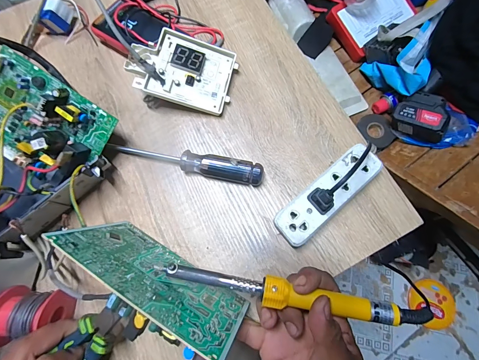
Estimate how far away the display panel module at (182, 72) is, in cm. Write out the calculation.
Edge pixels: (123, 65), (230, 101)
True size across the view ≈ 15.1 cm
Apparent size = √((230 − 123)² + (101 − 65)²) = 113 px
Focal length ≈ 270 px
Distance from the camera = focal length × true size ÷ apparent size = 270 × 15.1 ÷ 113 = 36.1 cm
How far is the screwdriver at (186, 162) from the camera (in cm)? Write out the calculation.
Edge pixels: (108, 147), (264, 176)
True size across the view ≈ 20.2 cm
Apparent size = √((264 − 108)² + (176 − 147)²) = 159 px
Distance from the camera = focal length × true size ÷ apparent size = 270 × 20.2 ÷ 159 = 34.3 cm
